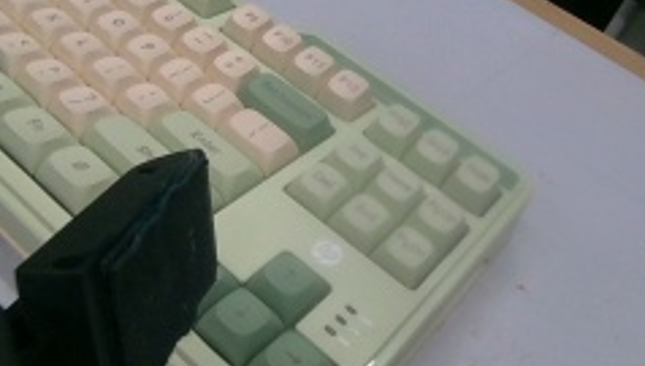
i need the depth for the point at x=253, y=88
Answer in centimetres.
23.3
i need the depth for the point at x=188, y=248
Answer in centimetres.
9.2
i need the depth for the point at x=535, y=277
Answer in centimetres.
24.5
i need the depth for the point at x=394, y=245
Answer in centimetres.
19.6
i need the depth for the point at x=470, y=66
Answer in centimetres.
35.9
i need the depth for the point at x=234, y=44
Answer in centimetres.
26.1
